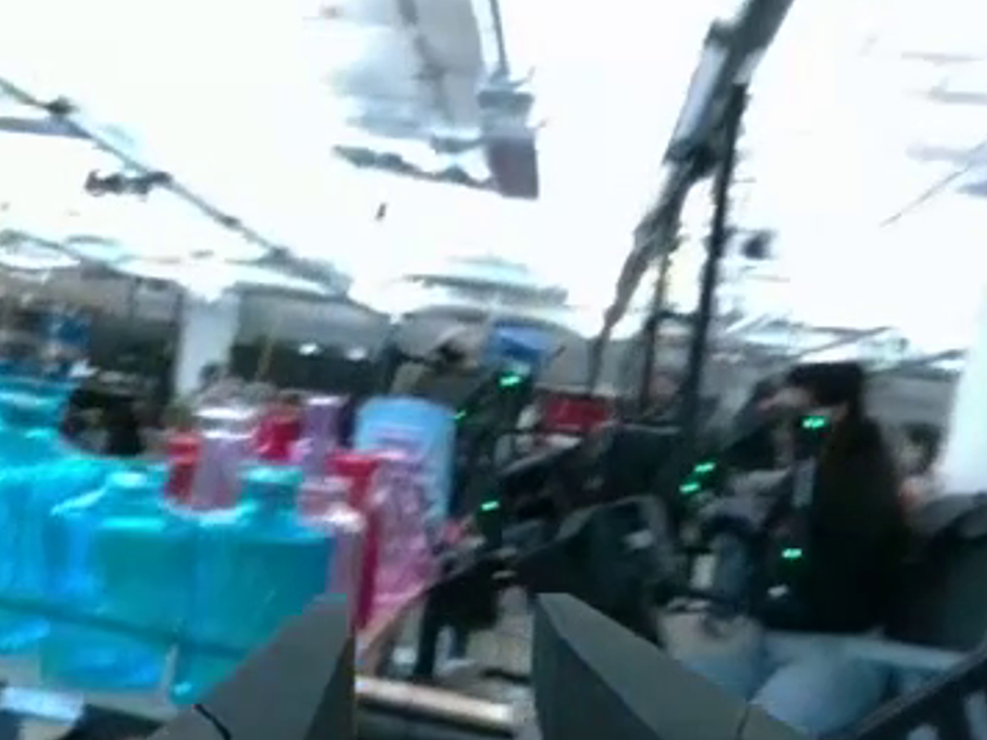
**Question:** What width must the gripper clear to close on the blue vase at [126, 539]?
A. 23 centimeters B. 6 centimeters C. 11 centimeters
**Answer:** B

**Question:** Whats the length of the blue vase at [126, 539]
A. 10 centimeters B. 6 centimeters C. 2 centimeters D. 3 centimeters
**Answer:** A

